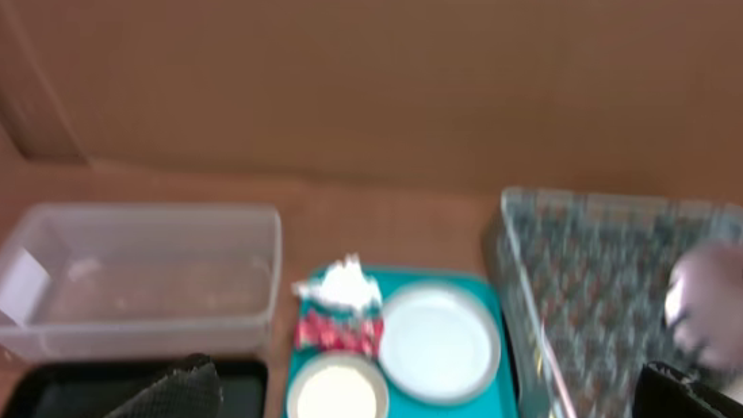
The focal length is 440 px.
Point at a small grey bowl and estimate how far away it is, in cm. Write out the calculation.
Pixel: (347, 359)
Edge pixels: (288, 392), (385, 416)
Span in pixels = sqrt((385 - 288)**2 + (416 - 392)**2) = 100 px
Real span ~ 12.3 cm
Distance = focal length * real span / span in pixels = 440 * 12.3 / 100 = 54.1 cm
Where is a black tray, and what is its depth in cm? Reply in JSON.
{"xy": [61, 390], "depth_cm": 52.0}
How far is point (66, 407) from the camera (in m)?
0.51
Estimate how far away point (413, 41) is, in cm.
66.4
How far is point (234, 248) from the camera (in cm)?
67.0
